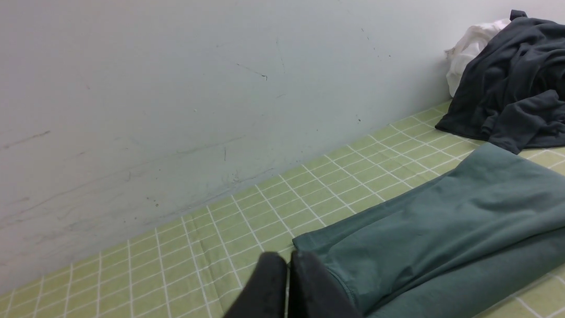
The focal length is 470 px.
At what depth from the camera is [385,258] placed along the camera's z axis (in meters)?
0.512

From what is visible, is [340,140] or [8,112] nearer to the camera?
[8,112]

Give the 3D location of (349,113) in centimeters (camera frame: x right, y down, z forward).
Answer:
(13.0, -8.9, 91.9)

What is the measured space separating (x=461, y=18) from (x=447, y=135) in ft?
0.879

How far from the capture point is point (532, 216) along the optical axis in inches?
20.08

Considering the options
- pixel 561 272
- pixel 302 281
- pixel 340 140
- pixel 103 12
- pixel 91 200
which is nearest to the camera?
pixel 302 281

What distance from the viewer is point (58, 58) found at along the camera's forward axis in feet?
2.174

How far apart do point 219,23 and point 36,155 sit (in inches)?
13.41

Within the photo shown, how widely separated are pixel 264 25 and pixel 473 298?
52.1cm

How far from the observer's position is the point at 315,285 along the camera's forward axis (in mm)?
95

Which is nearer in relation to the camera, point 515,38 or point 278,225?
point 278,225

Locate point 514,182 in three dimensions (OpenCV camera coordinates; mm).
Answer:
(284, 29, 582)

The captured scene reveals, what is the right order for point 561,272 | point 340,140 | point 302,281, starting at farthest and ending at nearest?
point 340,140, point 561,272, point 302,281

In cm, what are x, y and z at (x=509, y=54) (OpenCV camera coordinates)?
(37.3, -17.1, 78.3)

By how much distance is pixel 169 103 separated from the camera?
2.488ft

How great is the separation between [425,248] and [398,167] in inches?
11.13

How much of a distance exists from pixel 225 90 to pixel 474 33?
1.565 feet

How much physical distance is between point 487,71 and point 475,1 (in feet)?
0.727

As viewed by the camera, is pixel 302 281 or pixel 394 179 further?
pixel 394 179

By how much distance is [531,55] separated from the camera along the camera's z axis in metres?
0.763

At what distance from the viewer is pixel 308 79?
0.851 meters

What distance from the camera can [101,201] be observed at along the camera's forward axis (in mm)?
777

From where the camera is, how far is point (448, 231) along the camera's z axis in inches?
20.50
